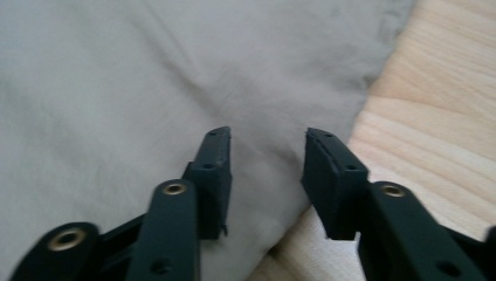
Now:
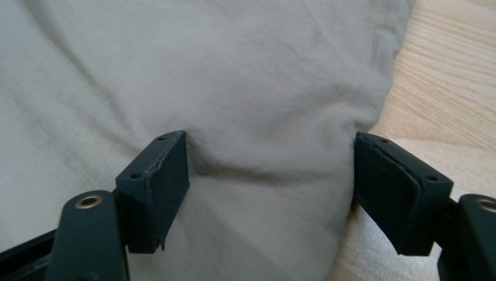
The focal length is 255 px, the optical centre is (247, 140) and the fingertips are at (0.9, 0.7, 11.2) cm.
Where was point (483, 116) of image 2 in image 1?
[466, 91]
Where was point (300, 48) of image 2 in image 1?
[321, 16]
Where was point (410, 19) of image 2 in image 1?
[413, 14]
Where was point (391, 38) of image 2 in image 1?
[395, 21]
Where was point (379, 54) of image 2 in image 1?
[384, 31]
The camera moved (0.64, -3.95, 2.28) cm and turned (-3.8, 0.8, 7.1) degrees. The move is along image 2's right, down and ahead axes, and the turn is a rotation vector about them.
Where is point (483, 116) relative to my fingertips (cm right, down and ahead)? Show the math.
Match in image 1: (466, 91)
Lens distortion: small
Without the rotation = (466, 91) rotated by (3.8, -0.8, -7.1) degrees = (455, 47)
Parallax in y = 47 - 116 = -69 px
Pixels from centre = 47 - 140 = -93 px
Depth = (focal length * move down - pixels from centre * move ahead) / parallax = (255 * (-3.95) - (-93) * 2.28) / (-69) = (-1007.25 - (-212.04)) / (-69) = -795.21 / (-69) = 11.5 cm
Right of the camera = (x - centre x) * depth / focal length = (483 - 247) * 11.5 / 255 = 10.6 cm
Down from the camera = (y - centre y) * depth / focal length = (116 - 140) * 11.5 / 255 = -1.1 cm
From the fingertips = (right, down, depth) - fingertips = (10.6, -1.1, 11.5) - (0.9, 0.7, 11.2) = (9.7, -1.8, 0.3) cm
Between the fingers? no
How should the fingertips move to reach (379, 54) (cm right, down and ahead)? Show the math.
Match in image 1: (384, 31)
Lens distortion: small
Without the rotation = (384, 31) rotated by (3.8, -0.8, -7.1) degrees = (368, -5)
Parallax in y = -5 - 54 = -59 px
Pixels from centre = -5 - 140 = -145 px
Depth = (focal length * move down - pixels from centre * move ahead) / parallax = (255 * (-3.95) - (-145) * 2.28) / (-59) = (-1007.25 - (-330.6)) / (-59) = -676.65 / (-59) = 11.5 cm
Right of the camera = (x - centre x) * depth / focal length = (379 - 247) * 11.5 / 255 = 6.0 cm
Down from the camera = (y - centre y) * depth / focal length = (54 - 140) * 11.5 / 255 = -3.9 cm
From the fingertips = (right, down, depth) - fingertips = (6.0, -3.9, 11.5) - (0.9, 0.7, 11.2) = (5.1, -4.6, 0.3) cm
Between the fingers? no
